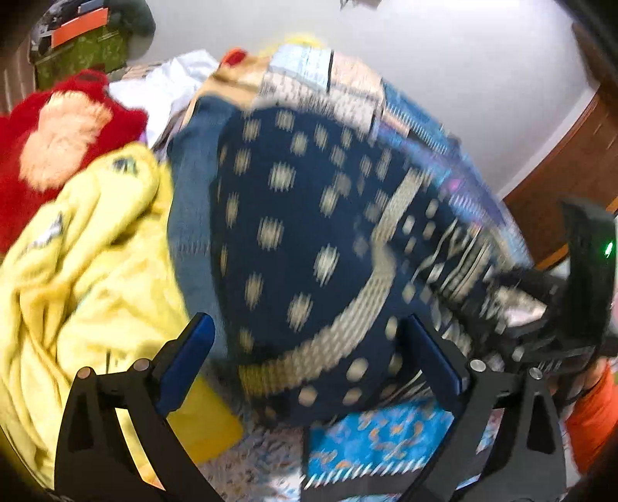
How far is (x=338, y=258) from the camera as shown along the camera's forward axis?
95 millimetres

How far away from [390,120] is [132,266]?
49.3 cm

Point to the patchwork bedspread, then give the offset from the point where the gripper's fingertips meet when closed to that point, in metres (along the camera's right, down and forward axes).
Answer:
(370, 436), offset (0.055, 0.132, 0.024)

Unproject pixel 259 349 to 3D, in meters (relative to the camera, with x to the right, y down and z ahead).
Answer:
(-0.022, 0.045, 0.096)

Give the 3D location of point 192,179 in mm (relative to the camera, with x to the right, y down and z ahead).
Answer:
(-92, -54, 165)

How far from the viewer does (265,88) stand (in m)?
0.296

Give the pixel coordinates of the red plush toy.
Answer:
(58, 143)

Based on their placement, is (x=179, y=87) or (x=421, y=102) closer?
(x=179, y=87)

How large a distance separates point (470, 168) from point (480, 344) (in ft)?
1.824

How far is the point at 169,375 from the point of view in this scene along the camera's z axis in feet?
0.213

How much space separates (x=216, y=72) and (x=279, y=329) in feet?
1.352

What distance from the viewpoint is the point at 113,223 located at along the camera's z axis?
14.9 centimetres

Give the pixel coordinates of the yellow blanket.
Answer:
[85, 263]

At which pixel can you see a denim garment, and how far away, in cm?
(191, 216), 15.7 cm

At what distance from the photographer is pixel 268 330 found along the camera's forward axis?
0.094 metres

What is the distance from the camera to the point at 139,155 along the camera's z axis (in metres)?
0.191

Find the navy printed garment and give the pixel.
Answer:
(309,232)

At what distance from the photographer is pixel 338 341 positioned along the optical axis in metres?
0.090

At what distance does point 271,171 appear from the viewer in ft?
0.345

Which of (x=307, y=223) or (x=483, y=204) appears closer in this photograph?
(x=307, y=223)

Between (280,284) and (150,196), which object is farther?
(150,196)

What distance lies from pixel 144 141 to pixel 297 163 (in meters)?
0.287
